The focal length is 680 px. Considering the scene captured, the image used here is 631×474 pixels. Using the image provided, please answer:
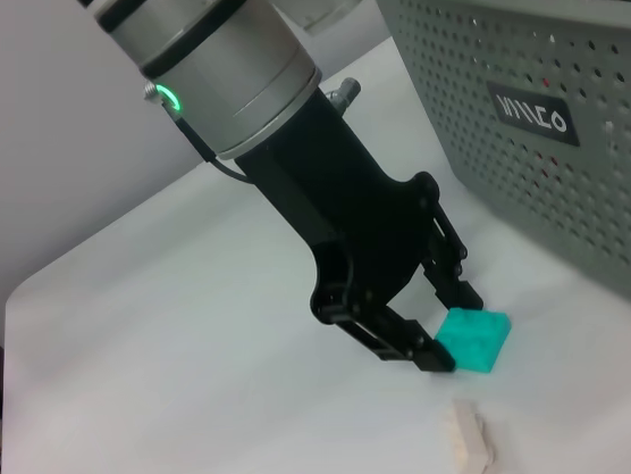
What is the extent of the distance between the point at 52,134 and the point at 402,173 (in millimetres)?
353

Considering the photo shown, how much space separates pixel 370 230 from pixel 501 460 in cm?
11.3

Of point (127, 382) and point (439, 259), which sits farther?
point (127, 382)

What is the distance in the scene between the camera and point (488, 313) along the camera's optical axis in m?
0.349

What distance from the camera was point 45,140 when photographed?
25.99 inches

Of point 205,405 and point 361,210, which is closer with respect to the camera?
point 361,210

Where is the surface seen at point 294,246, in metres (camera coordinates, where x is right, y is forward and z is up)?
(-0.015, 0.502, -0.007)

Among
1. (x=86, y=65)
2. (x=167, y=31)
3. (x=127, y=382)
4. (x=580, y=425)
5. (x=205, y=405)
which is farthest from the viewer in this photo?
(x=86, y=65)

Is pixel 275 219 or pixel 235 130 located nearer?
pixel 235 130

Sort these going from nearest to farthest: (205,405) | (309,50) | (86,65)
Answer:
(205,405) < (86,65) < (309,50)

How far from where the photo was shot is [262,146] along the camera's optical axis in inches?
10.61

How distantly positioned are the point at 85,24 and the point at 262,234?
0.272 meters

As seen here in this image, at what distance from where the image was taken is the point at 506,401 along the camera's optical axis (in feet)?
1.034

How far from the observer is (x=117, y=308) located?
1.824ft

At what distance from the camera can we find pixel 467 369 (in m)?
0.339

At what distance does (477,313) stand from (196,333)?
20.8cm

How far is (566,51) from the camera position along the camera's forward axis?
24.5cm

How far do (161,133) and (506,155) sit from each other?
1.456ft

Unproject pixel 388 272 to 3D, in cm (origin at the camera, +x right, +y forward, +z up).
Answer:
(3.2, 29.8, -1.5)

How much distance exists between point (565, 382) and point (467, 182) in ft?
0.517

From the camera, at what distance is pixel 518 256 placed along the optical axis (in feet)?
1.262

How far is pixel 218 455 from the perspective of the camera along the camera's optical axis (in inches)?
14.77

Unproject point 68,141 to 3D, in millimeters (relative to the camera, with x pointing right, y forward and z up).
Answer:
(-238, 669, 92)
